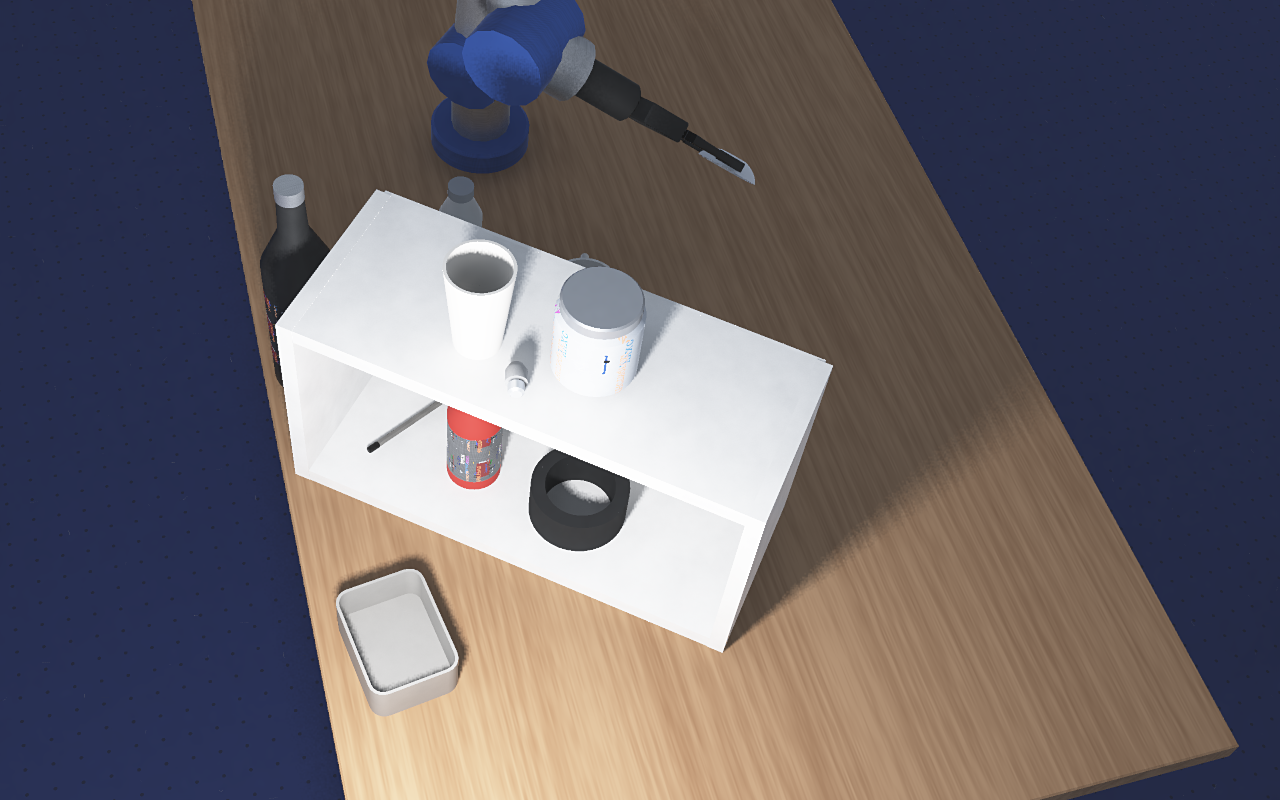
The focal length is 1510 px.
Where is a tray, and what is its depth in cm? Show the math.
Location: (397, 642)
Opposite edges: (373, 580), (422, 702)
Span in pixels = sqrt((422 - 373)^2 + (702 - 580)^2) = 131 px
Physical span: about 13.6 cm
Depth = focal length * physical span / span in pixels = 1510 * 13.6 / 131 = 156.8 cm
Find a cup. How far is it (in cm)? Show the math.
Location: (479, 310)
Opposite edges: (475, 239), (492, 355)
Span in pixels = sqrt((492 - 475)^2 + (355 - 239)^2) = 117 px
Physical span: about 11.3 cm
Depth = focal length * physical span / span in pixels = 1510 * 11.3 / 117 = 145.8 cm
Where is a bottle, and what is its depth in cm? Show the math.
Location: (472, 450)
Opposite edges: (447, 448), (501, 448)
Span in pixels = 501 - 447 = 54 px
Physical span: about 5.7 cm
Depth = focal length * physical span / span in pixels = 1510 * 5.7 / 54 = 159.4 cm
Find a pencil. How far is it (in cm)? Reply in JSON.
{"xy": [403, 427], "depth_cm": 167.0}
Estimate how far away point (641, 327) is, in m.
1.38
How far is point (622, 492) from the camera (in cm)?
160.2
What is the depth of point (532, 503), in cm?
159.6
